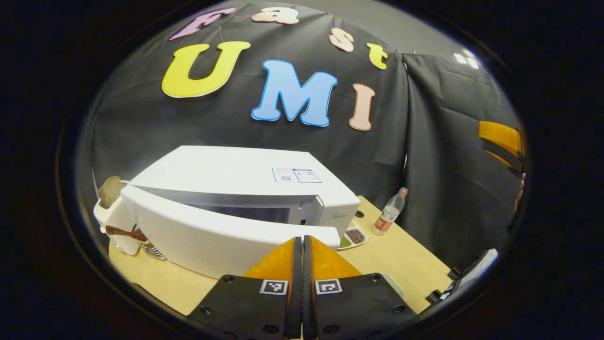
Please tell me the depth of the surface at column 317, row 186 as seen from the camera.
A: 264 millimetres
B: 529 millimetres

A

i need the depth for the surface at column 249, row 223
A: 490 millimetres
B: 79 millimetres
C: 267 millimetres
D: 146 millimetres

D

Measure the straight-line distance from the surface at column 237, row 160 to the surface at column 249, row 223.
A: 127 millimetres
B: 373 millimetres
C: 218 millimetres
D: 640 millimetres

C

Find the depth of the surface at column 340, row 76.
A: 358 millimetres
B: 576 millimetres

B

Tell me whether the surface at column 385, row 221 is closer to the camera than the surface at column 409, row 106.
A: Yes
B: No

A

